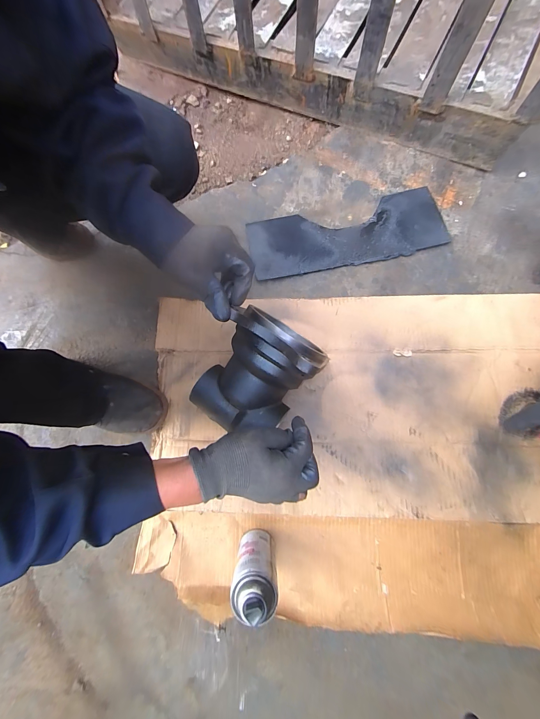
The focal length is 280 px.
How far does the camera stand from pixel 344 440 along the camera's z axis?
51.3 cm

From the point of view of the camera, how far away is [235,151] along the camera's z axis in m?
0.689

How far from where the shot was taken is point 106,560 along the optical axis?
473 millimetres

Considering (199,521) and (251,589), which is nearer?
(251,589)

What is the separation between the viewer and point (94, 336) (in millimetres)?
572

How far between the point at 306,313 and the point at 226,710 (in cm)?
66.5

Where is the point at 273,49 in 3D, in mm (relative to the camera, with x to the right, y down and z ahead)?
(4, -662, 599)

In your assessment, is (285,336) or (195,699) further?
(195,699)

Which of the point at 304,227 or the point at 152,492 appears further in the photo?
the point at 304,227

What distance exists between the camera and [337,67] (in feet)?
1.889

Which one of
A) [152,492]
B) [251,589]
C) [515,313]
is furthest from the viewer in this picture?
[515,313]

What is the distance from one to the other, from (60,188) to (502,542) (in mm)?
816

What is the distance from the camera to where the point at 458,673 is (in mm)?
447

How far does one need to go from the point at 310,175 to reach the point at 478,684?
37.38 inches

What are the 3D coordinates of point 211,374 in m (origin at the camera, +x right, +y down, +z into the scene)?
(-0.096, 0.023, 0.447)

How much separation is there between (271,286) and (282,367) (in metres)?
0.259

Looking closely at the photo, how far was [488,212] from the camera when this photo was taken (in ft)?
2.026

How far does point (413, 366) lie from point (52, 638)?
2.533 feet

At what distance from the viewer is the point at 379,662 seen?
0.460 metres

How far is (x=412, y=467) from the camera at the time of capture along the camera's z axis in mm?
498

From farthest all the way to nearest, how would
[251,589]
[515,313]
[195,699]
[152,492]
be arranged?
[515,313] → [195,699] → [251,589] → [152,492]

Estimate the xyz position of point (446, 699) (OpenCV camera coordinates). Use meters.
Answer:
(0.254, 0.493, 0.430)

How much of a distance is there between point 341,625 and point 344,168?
869 mm
